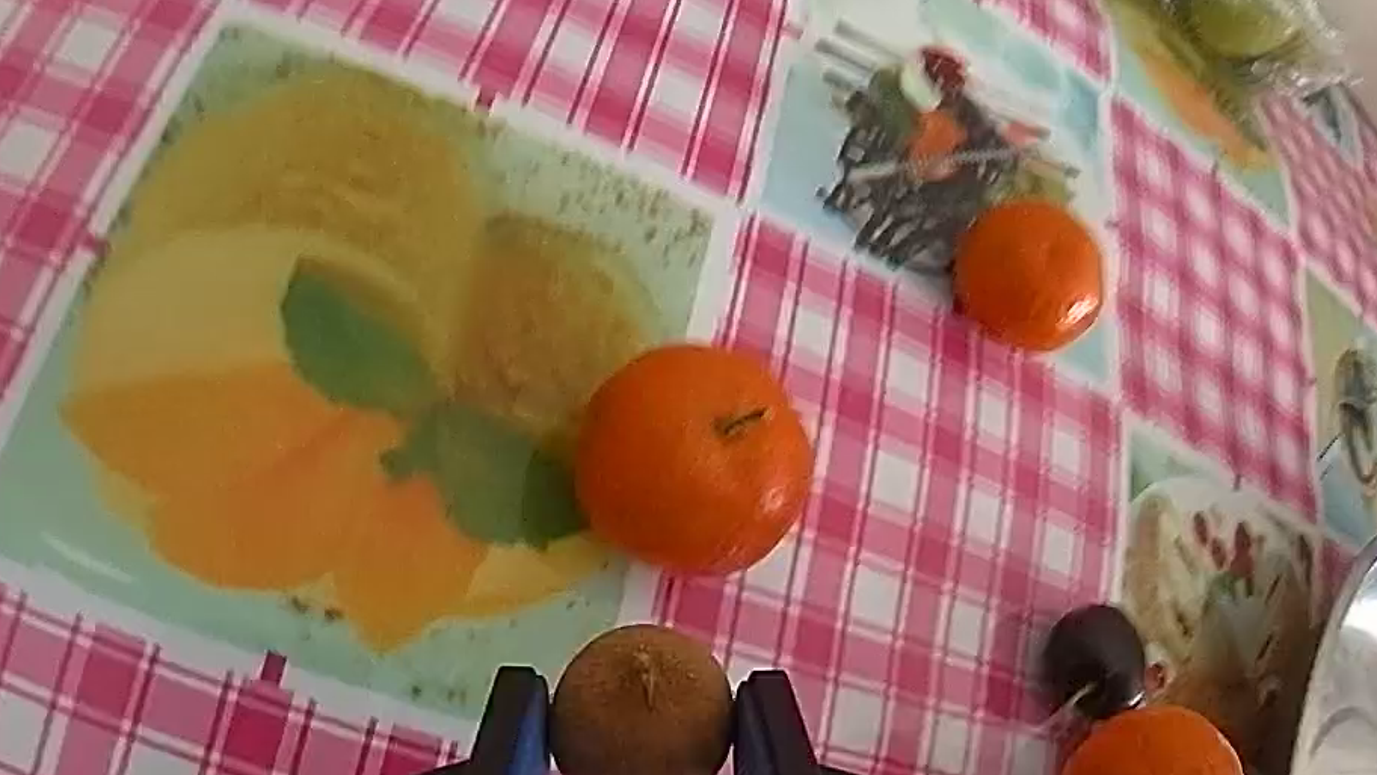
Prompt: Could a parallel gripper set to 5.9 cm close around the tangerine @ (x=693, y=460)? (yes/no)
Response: yes

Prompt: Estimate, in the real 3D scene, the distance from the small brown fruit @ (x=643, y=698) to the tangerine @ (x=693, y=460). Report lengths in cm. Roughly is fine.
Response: 4 cm

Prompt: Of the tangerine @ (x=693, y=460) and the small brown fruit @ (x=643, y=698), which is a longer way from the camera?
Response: the tangerine

